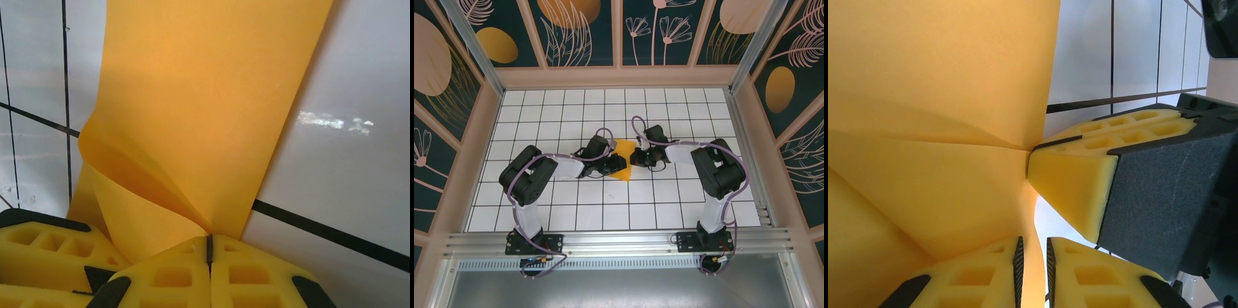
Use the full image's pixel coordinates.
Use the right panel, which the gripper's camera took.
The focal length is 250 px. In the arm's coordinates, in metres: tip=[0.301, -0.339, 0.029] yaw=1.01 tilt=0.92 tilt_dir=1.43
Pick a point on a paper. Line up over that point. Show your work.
Paper: at (943, 96)
Where the gripper would land: (1007, 236)
Offset right in the image ≈ -0.024 m
Offset up in the image ≈ 0.055 m
Image right, in the arm's axes = (cos(yaw), sin(yaw)) = (cos(1.01), sin(1.01)) = (0.532, 0.847)
Image up, in the arm's axes = (-sin(yaw), cos(yaw)) = (-0.847, 0.532)
Move = offset right × image right + offset up × image up = -0.024 × (0.532, 0.847) + 0.055 × (-0.847, 0.532) = (-0.059, 0.009) m
New position = tip + move = (0.301, -0.339) + (-0.059, 0.009) = (0.242, -0.330) m
Distance to move = √((-0.059)² + 0.009²) = 0.060 m
Lined up before the move (within 0.02 m)? 0.060 ≥ 0.02, so no
